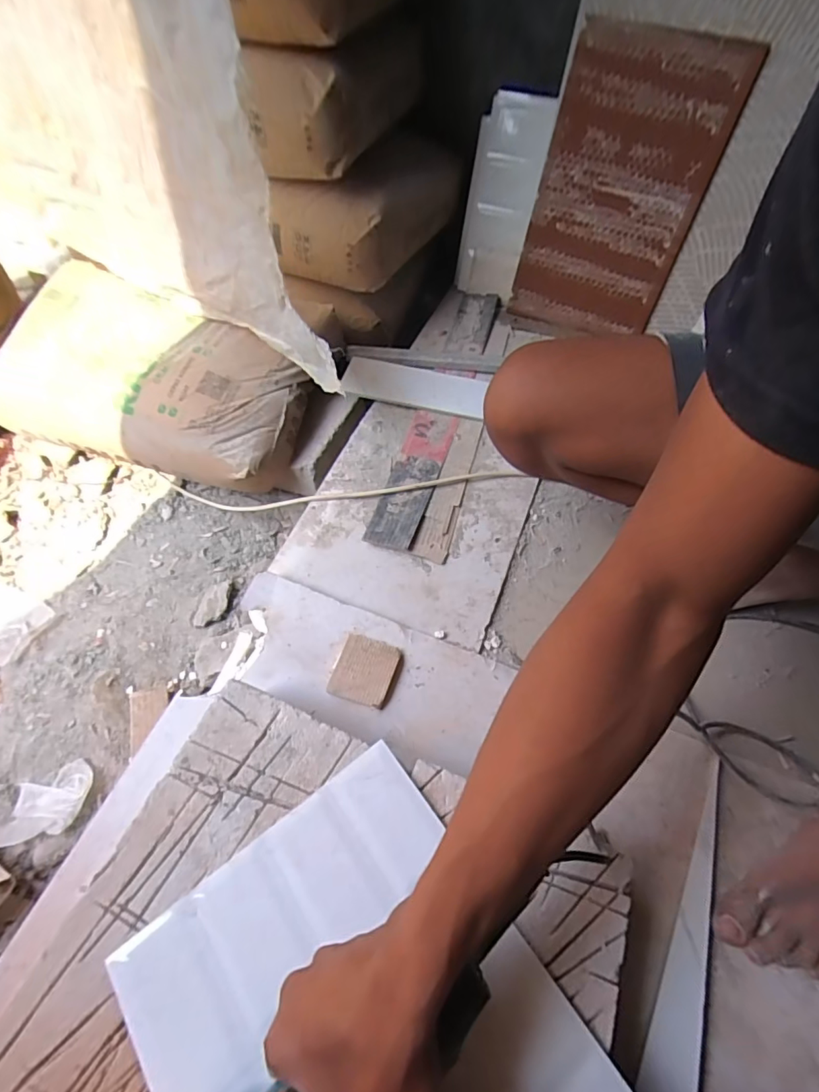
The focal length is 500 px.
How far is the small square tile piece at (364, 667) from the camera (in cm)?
55.8
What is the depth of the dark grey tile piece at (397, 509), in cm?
70.1
